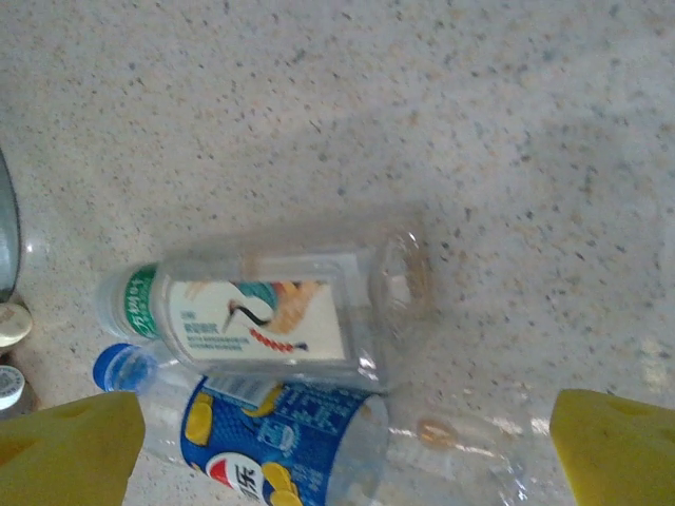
From the lens, the spot at (250,133) is about 198 millimetres away.
The spot at (211,81) appears at a camera distance of 202 millimetres.
Comparing the spot at (613,449) with the spot at (119,259), the nearer to the camera is the spot at (613,449).
Checking the spot at (322,331) against the spot at (509,263), the farther from the camera turns out to be the spot at (509,263).
The distance between the lens and the spot at (150,43) is 215 millimetres.
